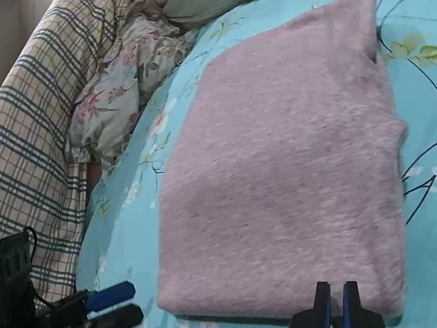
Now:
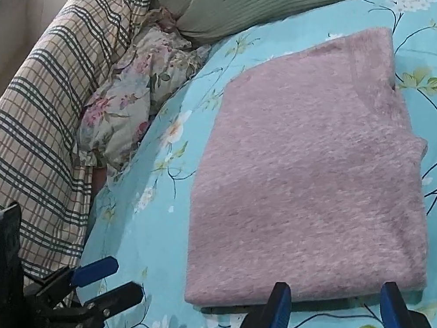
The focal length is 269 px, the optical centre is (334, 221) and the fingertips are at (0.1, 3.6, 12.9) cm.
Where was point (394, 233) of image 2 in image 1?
[364, 244]
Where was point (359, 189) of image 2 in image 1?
[325, 186]
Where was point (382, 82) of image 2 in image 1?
[356, 52]
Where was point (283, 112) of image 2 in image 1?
[252, 94]
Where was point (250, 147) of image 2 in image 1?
[213, 138]
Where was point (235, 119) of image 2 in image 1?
[205, 106]
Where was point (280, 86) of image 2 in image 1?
[253, 66]
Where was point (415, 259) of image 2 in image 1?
[386, 282]
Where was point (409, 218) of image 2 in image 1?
[379, 228]
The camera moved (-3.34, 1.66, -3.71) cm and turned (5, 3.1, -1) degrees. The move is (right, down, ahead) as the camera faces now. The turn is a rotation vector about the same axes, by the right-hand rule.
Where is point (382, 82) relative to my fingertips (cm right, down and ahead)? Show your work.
Same point in image 1: (356, 52)
Lens distortion: noticeable, but triangulation still works here
With the camera's turn undone = (356, 52) rotated by (-5, -3.1, 1) degrees = (343, 84)
Parallax in x = 343 − 382 = -39 px
Pixels from centre = 343 − 334 = 9 px
Depth = (focal length × move right − pixels from centre × move ahead) / parallax = (269 × (-3.34) − 9 × (-3.71)) / (-39) = (-898.46 − (-33.39)) / (-39) = -865.07 / (-39) = 22.2 cm
Right of the camera ≈ 4.4 cm
Down from the camera ≈ -12.8 cm
Offset = (right, down, depth) − fingertips = (4.4, -12.8, 22.2) − (0.1, 3.6, 12.9) = (4.3, -16.4, 9.3) cm
Is that point where the fingertips would close? no
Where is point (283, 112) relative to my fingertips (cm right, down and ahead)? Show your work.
Same point in image 1: (252, 94)
Lens distortion: too large to triangulate
Depth by eye ≈ 25.7 cm
Right of the camera ≈ -5.2 cm
Down from the camera ≈ -11.3 cm
Offset = (right, down, depth) − fingertips = (-5.2, -11.3, 25.7) − (0.1, 3.6, 12.9) = (-5.3, -14.9, 12.8) cm
Is that point where the fingertips would close? no
